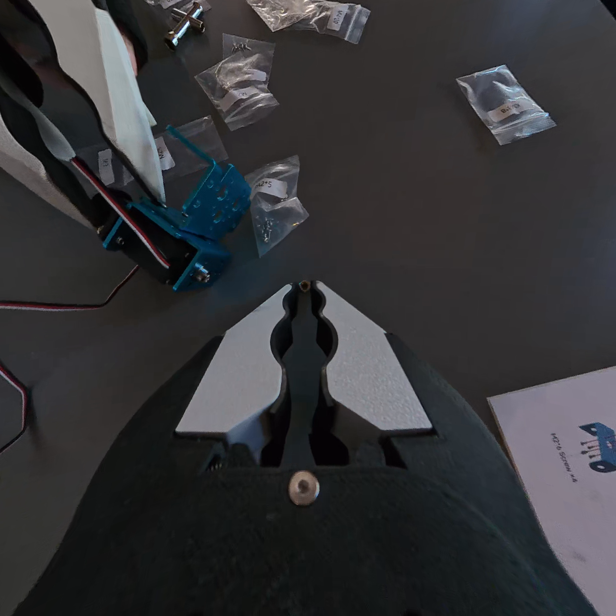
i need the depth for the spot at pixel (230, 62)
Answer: Roughly 20.1 cm.
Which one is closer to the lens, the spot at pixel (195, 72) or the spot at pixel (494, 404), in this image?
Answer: The spot at pixel (494, 404).
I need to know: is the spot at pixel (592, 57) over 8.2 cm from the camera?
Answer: Yes.
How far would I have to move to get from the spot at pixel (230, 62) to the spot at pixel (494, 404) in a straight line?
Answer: Roughly 29.6 cm.
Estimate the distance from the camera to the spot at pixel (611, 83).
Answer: Roughly 17.8 cm.
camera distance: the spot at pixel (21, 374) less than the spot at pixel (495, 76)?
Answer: Yes.
